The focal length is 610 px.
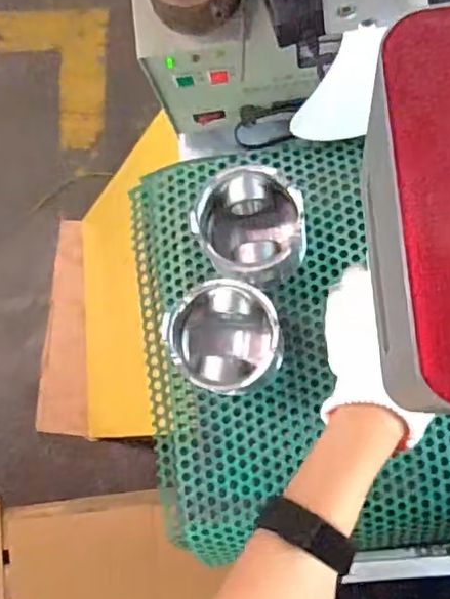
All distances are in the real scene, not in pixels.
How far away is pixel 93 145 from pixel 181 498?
1.157 metres

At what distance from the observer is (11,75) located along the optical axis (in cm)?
160.0

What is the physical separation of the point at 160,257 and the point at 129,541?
2.659 ft

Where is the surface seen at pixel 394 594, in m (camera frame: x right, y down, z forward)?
(0.153, 0.268, 0.527)

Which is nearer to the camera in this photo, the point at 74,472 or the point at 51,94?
the point at 74,472

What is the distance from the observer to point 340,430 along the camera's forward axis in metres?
0.402

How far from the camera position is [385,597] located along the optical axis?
20.91 inches

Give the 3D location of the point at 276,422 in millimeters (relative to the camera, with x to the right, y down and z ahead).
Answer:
(48, 114, 556)

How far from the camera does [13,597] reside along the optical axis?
1207 millimetres

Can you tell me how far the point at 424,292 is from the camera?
0.163 m

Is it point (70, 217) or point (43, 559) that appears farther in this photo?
point (70, 217)

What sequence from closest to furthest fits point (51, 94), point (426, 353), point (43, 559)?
point (426, 353) → point (43, 559) → point (51, 94)

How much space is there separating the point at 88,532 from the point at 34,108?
1024 millimetres

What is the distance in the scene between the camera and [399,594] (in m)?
0.526

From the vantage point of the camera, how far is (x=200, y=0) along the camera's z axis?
47.1 centimetres

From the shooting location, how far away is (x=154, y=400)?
58.9 cm

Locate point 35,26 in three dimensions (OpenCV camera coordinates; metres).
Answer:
(-0.474, -0.687, 1.634)

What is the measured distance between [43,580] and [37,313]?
0.589 metres

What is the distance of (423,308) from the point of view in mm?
162

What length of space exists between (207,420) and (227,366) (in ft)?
0.275

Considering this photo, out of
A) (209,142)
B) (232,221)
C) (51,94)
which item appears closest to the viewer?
(232,221)

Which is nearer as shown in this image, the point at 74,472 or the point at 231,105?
the point at 231,105

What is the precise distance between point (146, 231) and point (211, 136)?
12.2 centimetres
